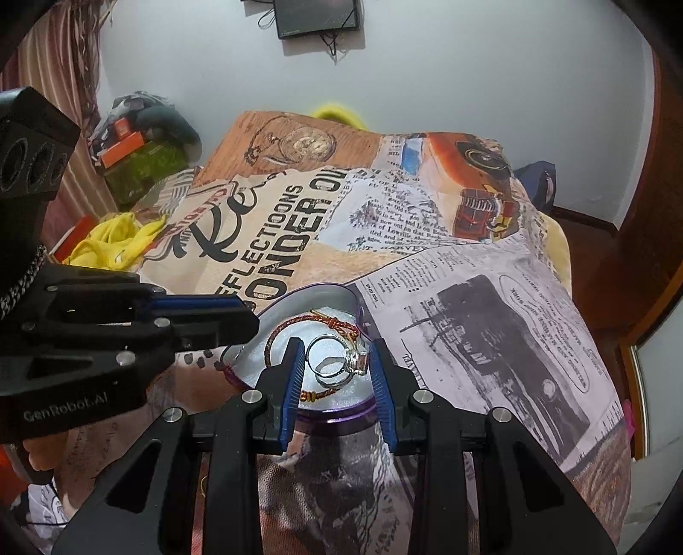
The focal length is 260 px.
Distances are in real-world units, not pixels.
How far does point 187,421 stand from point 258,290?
0.612 ft

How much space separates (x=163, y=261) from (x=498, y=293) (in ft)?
1.137

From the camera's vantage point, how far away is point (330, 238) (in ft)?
0.901

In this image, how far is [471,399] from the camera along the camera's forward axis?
0.449 feet

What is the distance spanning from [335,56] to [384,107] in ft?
1.212

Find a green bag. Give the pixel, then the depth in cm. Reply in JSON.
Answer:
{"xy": [141, 170], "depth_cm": 112.8}

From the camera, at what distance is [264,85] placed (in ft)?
3.628

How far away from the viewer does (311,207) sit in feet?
1.035

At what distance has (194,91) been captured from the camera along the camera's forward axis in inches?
44.70

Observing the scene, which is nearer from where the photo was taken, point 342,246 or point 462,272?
point 462,272

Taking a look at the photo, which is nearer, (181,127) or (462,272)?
(462,272)

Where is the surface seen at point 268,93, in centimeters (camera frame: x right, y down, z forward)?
(-35.0, -103.1, 114.1)

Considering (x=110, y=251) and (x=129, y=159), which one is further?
(x=129, y=159)

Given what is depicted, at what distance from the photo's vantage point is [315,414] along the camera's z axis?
12.2 cm

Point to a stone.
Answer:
(362, 363)

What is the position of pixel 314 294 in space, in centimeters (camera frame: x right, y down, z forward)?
(-1.3, 0.9, 19.1)

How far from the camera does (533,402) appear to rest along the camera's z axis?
0.403 ft

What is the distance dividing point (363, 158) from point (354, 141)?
112 millimetres

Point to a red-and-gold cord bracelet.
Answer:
(278, 333)

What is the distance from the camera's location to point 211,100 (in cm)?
118.6

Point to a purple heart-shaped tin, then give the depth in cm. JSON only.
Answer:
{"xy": [337, 416], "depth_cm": 12.2}
